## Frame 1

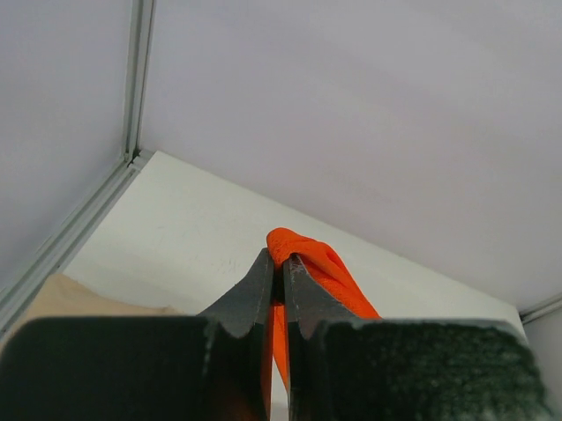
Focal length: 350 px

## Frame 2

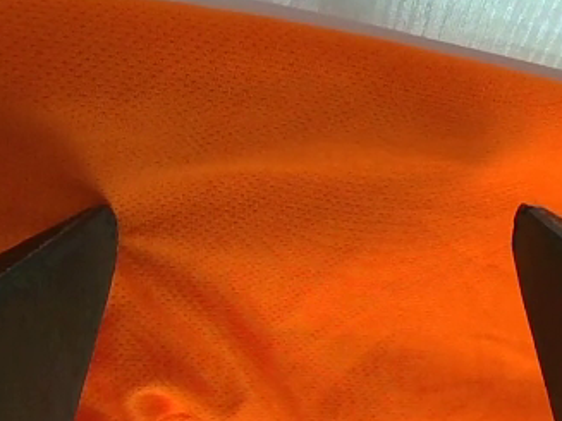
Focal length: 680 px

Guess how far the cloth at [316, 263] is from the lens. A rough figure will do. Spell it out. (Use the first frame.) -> One hundred fifty-five millimetres.
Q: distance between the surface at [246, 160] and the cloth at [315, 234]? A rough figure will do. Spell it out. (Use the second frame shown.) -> Twenty-seven millimetres.
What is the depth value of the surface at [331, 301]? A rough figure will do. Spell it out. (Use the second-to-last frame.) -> Eighty-eight millimetres.
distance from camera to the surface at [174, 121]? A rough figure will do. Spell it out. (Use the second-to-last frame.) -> Seven hundred eighty-four millimetres.
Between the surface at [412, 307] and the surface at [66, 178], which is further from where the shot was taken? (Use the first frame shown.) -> The surface at [412, 307].
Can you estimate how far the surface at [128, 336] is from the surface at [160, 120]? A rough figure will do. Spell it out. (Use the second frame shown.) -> Fifty-five millimetres.
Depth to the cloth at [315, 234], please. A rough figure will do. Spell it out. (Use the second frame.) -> One hundred sixty-two millimetres.
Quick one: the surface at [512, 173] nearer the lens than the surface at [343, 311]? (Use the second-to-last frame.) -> No.
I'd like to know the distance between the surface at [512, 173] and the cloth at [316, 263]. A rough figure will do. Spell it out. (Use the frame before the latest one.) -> Seven hundred two millimetres.
